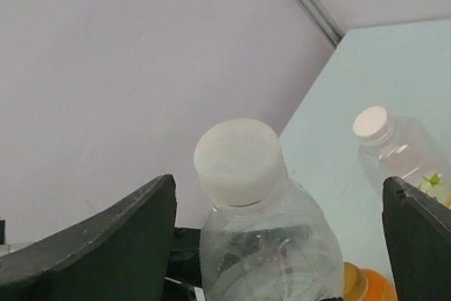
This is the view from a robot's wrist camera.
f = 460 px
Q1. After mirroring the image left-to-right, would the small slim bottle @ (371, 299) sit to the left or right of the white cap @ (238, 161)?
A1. left

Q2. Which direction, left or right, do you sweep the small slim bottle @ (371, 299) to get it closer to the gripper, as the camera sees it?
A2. left

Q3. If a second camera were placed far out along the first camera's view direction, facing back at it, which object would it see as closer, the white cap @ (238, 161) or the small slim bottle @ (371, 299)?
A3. the small slim bottle

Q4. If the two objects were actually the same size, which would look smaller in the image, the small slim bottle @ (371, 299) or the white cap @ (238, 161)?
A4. the small slim bottle

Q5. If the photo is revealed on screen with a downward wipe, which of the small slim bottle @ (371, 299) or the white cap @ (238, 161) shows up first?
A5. the white cap

